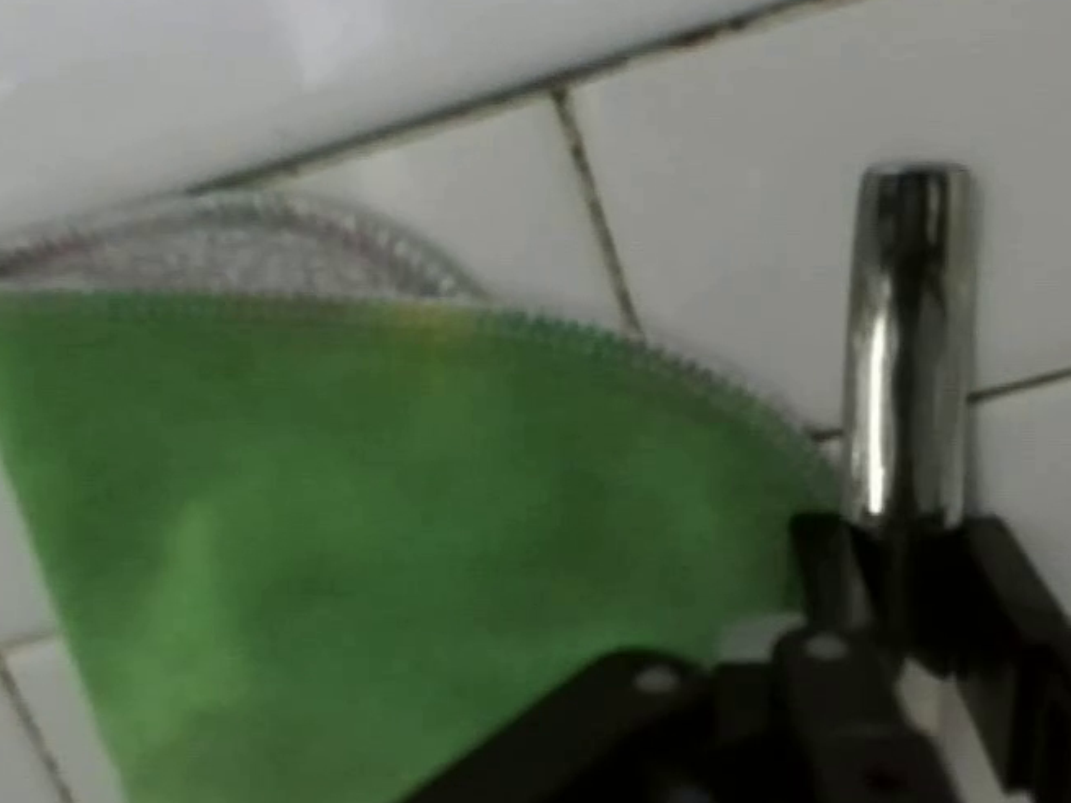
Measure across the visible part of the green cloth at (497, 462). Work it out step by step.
Physical size ≈ 9.7 cm
Edge pixels: (58, 612), (735, 381)
Size in pixels = √((735 - 58)² + (612 - 381)²) = 715 px
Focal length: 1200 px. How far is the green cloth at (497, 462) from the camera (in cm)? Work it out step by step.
Distance = focal length · physical size / size in pixels = 1200 · 9.7 / 715 = 16.3 cm
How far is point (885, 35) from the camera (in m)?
0.150
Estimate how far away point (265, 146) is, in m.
0.157
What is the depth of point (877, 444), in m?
0.161
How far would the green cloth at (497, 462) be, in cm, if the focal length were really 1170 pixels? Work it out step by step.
Distance = focal length · physical size / size in pixels = 1170 · 9.7 / 715 = 15.9 cm
